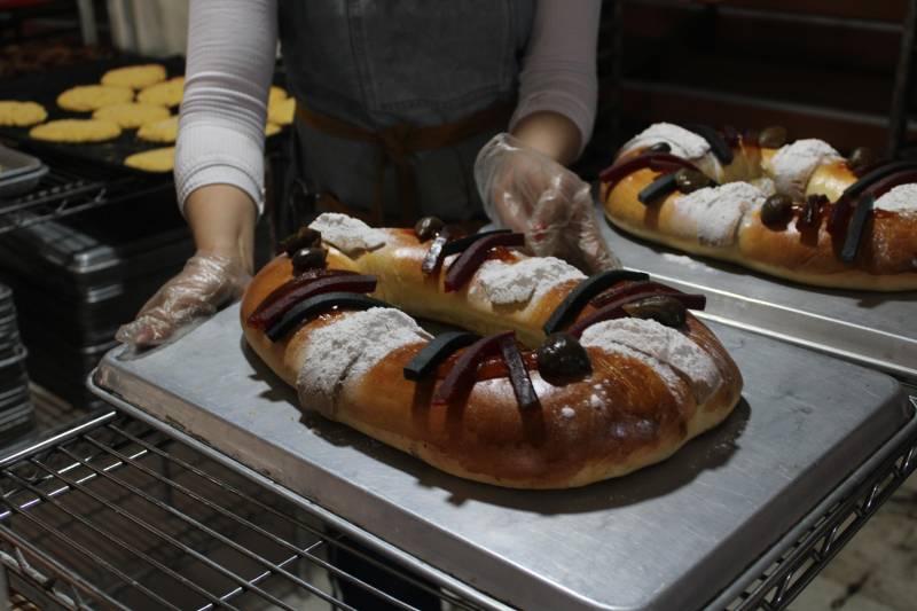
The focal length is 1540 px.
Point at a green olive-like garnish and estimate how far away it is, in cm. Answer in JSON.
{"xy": [658, 310], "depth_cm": 119.6}
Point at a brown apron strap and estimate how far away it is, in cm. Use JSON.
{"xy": [406, 146], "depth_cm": 162.1}
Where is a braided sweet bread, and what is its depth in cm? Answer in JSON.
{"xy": [493, 375], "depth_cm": 114.2}
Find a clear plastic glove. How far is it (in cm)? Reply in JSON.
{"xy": [541, 203], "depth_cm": 145.1}
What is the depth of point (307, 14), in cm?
155.5
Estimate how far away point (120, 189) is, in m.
2.098
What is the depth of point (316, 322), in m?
1.236
